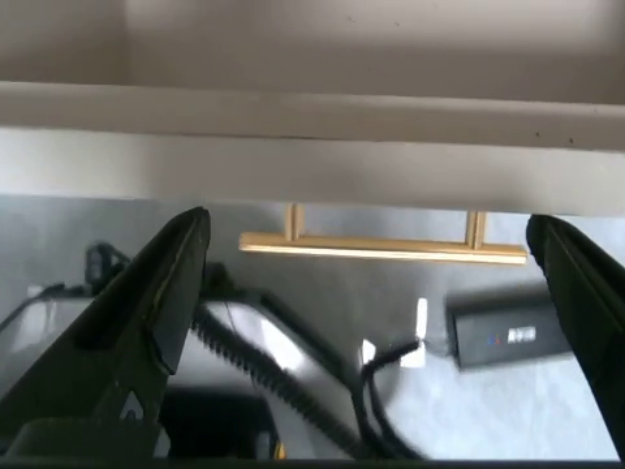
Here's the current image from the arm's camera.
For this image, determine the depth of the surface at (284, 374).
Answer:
46.1 cm
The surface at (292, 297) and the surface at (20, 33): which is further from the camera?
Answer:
the surface at (292, 297)
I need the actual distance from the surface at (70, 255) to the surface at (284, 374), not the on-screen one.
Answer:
48.3 cm
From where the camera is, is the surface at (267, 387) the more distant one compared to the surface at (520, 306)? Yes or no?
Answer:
no
